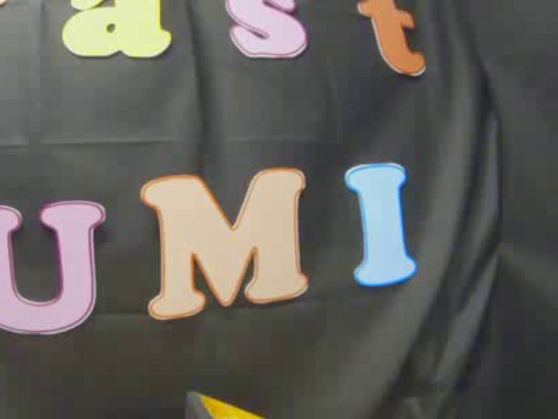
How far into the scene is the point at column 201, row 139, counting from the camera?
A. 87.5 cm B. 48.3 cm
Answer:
A.
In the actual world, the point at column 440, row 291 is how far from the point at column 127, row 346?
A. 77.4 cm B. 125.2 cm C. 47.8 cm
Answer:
A.
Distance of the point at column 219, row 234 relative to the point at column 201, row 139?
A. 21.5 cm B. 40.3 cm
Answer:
A.
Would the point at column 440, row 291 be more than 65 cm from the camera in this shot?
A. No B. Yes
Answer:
B.
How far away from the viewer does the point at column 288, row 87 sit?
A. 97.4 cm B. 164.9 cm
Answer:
A.
